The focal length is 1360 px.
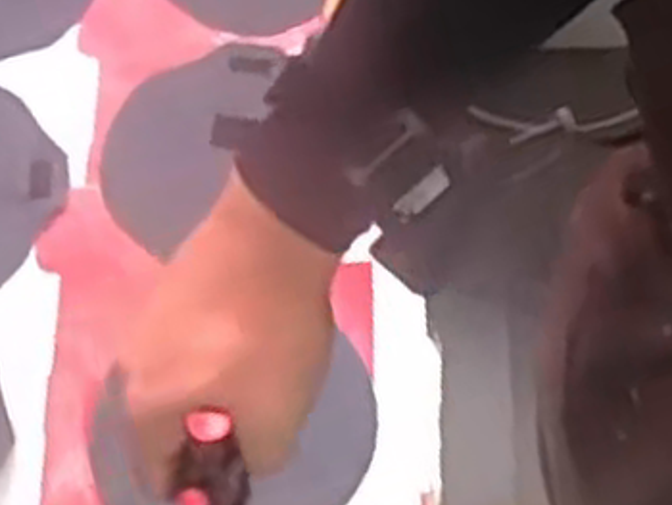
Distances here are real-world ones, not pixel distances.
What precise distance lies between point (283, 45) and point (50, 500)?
30.9cm

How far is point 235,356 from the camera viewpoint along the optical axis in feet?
1.714

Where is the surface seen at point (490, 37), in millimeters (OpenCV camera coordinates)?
(66, -92, 576)

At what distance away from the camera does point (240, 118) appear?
33.37 inches

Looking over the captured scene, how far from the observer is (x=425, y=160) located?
52.4 cm

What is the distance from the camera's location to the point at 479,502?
1.462 metres

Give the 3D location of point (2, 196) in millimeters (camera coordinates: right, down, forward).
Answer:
(-195, -34, 826)

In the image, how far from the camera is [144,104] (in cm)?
84.8

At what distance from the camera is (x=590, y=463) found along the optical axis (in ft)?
1.777

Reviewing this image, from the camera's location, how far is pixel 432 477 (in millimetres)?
764

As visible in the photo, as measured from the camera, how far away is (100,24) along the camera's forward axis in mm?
891

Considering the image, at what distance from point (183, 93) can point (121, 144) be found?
4.9 centimetres

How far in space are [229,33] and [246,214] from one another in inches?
14.29

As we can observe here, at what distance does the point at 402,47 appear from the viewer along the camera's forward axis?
561 millimetres

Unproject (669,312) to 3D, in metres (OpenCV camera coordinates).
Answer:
(0.120, 0.022, 0.487)
